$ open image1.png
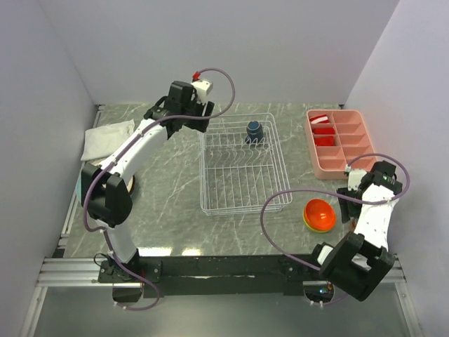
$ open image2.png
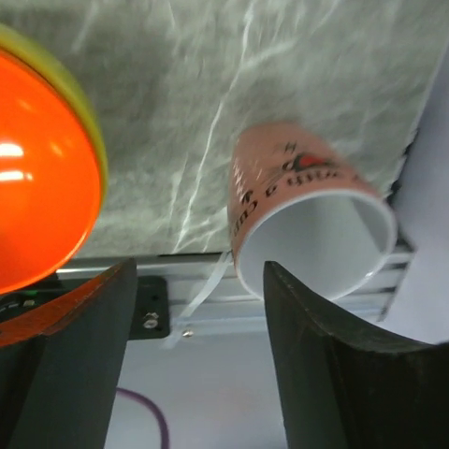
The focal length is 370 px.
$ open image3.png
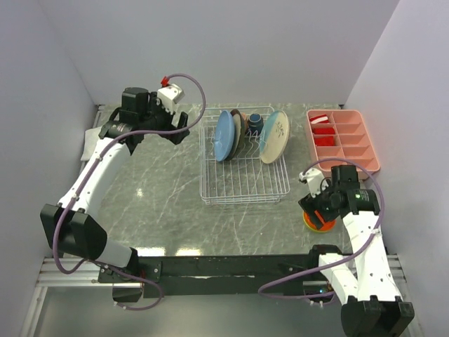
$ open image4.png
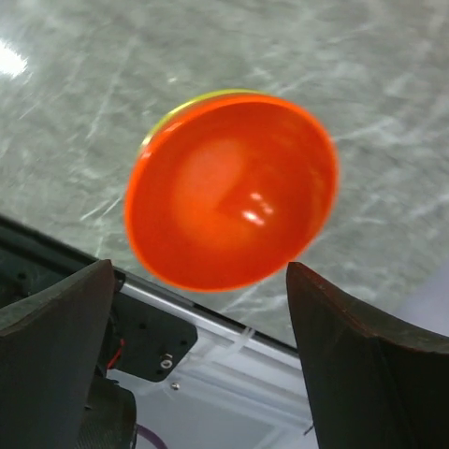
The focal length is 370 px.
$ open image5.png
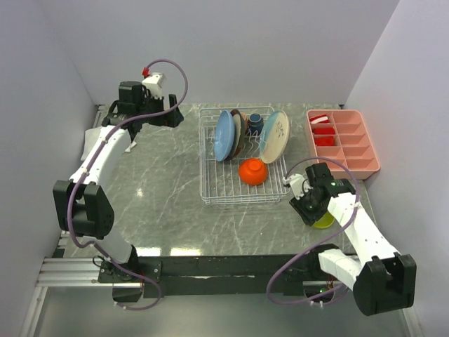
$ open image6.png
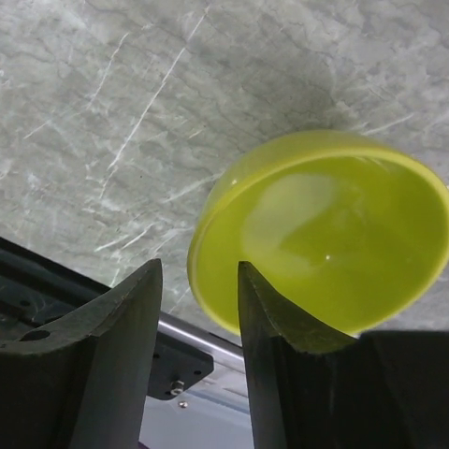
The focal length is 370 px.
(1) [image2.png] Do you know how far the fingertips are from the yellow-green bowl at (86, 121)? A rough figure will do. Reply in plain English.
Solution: Straight-line range from the fingertips to the yellow-green bowl at (86, 121): 7 cm.
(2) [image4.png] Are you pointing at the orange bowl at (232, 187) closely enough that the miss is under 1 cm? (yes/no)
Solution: No.
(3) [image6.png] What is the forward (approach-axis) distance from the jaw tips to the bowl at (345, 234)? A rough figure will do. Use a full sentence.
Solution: Projected onto the approach axis, the distance from the fingertips to the bowl at (345, 234) comes to 4 cm.
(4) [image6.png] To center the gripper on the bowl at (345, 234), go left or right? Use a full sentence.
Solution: Relative to the gripper, the bowl at (345, 234) is on the right.
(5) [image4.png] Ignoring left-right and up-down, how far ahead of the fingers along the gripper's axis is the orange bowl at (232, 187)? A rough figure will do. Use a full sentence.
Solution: The fingertips would draw level with the orange bowl at (232, 187) after a forward move of 7 cm.
